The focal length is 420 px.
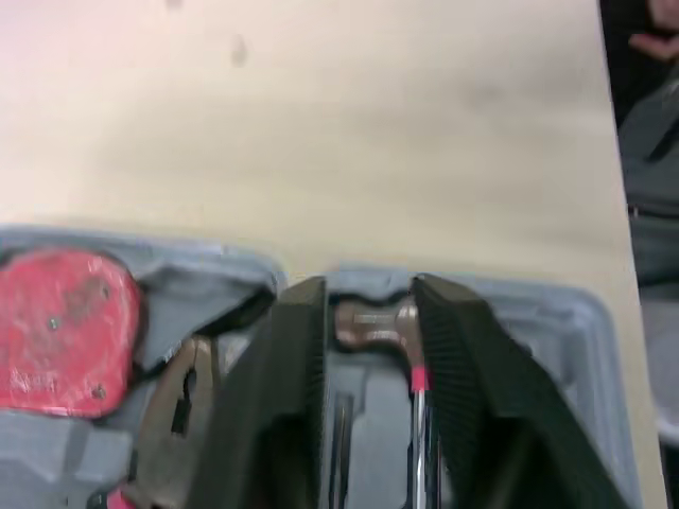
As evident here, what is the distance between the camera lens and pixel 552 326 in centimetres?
17.0

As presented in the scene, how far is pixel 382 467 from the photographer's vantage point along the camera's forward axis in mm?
145

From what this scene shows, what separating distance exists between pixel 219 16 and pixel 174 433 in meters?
0.21

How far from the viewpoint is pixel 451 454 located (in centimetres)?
7.5

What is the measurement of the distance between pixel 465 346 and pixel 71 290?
0.479ft

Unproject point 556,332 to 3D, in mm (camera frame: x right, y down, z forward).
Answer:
(92, 31, 169)

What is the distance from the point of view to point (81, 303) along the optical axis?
0.15 meters

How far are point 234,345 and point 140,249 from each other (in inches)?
2.16

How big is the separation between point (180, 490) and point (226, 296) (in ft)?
0.22

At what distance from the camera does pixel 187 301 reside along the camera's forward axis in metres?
0.17

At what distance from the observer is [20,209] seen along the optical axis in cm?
19.1

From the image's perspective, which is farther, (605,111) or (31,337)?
(605,111)

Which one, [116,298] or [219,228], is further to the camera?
[219,228]

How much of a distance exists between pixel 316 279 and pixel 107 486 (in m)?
0.11

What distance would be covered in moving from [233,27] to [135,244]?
140 mm

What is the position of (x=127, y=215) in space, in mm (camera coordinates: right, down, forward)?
(-94, -19, 192)

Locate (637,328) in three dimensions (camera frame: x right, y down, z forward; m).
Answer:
(0.134, 0.032, 0.179)

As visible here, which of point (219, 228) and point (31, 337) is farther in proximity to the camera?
point (219, 228)

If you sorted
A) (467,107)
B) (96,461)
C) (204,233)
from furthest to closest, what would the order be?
(467,107) > (204,233) > (96,461)

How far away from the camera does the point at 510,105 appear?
218mm

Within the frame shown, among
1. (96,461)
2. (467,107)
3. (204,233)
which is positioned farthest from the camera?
(467,107)

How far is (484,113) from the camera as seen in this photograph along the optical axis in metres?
0.21

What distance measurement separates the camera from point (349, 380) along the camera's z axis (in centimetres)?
15.5
